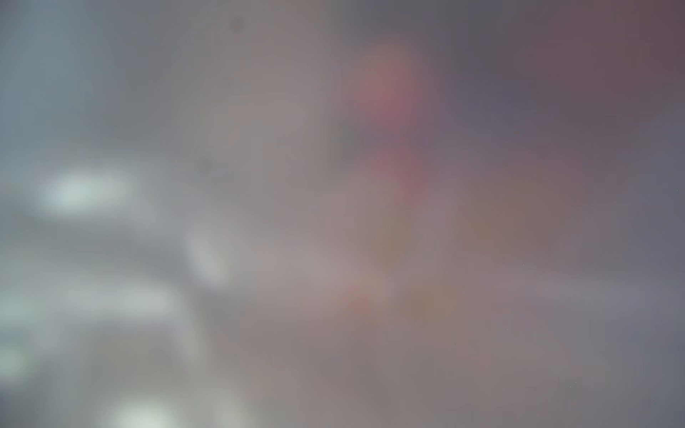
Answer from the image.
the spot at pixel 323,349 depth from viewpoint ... 7 centimeters
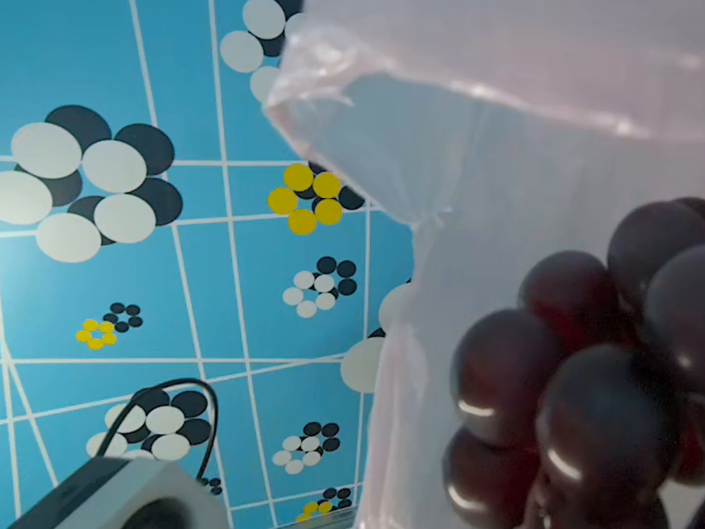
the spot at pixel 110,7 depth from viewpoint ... 57 centimeters
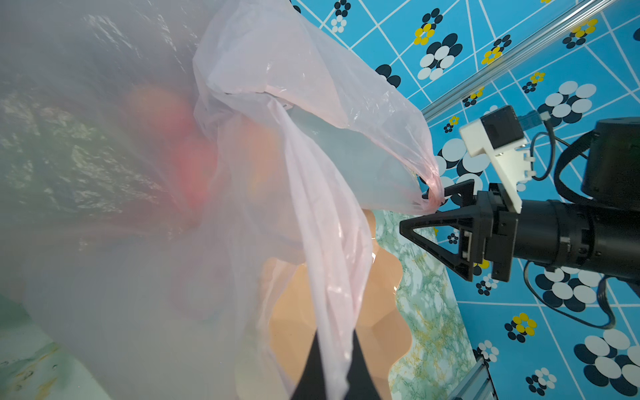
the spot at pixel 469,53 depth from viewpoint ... 67 centimeters
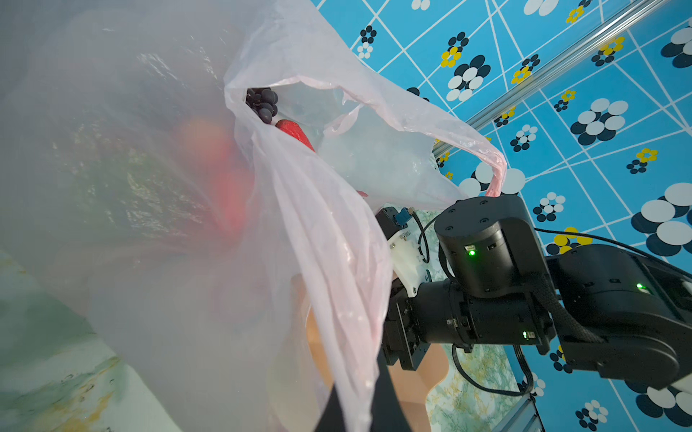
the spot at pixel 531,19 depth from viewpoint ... 60 centimeters
